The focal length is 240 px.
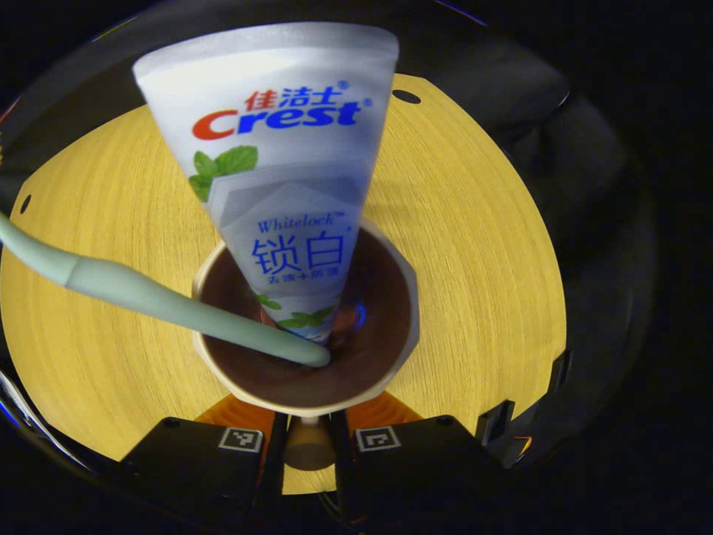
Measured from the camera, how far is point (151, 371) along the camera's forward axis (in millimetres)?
203

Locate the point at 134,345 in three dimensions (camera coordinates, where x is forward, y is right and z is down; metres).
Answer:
(0.207, -0.307, 0.128)

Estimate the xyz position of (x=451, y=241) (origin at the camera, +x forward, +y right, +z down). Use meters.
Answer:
(0.328, 0.142, -0.042)

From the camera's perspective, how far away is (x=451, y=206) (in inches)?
13.42

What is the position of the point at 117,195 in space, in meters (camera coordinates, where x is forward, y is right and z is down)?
(0.223, -0.384, -0.145)

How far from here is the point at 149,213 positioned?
0.237 meters

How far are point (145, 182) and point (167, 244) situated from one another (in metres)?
0.146

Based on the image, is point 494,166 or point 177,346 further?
point 494,166

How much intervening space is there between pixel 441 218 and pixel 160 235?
0.401 meters

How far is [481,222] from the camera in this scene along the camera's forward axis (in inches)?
13.82

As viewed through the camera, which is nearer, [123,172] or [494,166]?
[123,172]

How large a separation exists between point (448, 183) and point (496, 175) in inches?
5.82

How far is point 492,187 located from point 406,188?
0.198 m

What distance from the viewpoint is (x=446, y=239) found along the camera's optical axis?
0.327 m

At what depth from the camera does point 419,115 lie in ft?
1.177

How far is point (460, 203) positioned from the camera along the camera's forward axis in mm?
347

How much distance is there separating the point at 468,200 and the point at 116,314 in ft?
1.927

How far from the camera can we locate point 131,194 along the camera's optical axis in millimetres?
231

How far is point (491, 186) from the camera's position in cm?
37.3

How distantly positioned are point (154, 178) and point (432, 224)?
1.429 ft
